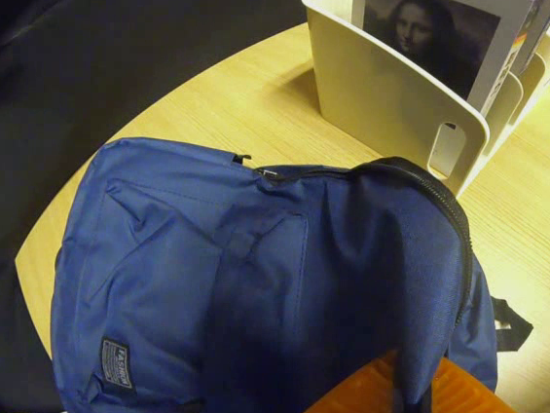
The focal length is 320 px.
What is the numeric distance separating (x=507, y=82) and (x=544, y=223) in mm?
190

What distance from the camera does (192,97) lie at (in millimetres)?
466

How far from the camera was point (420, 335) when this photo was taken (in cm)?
10.4

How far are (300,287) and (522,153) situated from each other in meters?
0.33

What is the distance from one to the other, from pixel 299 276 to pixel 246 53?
0.46 m

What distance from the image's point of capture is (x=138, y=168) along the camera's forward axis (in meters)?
0.30

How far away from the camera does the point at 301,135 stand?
378mm

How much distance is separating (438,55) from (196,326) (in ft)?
1.08

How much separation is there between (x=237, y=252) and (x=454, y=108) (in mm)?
226

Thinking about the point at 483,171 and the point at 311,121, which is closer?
the point at 483,171

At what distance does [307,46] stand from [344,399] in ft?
1.81

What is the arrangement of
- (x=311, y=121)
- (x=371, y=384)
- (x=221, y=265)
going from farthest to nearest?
(x=311, y=121) → (x=221, y=265) → (x=371, y=384)

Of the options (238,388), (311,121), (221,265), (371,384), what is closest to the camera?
(371,384)

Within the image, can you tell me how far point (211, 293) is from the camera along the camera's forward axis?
0.867 feet

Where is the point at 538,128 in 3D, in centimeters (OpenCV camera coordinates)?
(34.9, -14.0, 30.6)

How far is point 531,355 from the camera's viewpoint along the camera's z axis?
193mm

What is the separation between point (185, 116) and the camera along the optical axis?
447mm

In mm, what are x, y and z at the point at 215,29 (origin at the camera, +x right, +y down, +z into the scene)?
(-131, -316, 431)

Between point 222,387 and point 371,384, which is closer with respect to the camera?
point 371,384

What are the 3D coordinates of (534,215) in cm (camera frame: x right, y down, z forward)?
(28.4, 0.7, 25.7)

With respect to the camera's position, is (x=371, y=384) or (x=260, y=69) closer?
(x=371, y=384)

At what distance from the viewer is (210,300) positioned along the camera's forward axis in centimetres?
26.1

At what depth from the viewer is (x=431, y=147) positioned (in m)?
0.26
